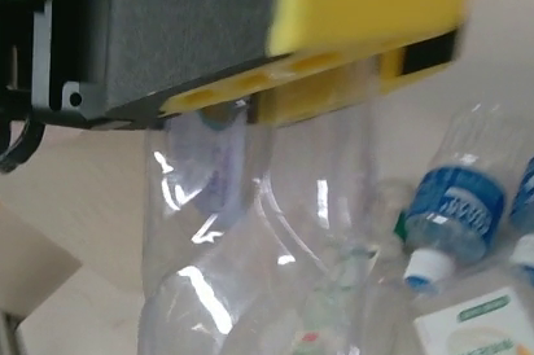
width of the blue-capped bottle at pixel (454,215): 6 cm
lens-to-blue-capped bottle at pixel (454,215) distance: 35 cm
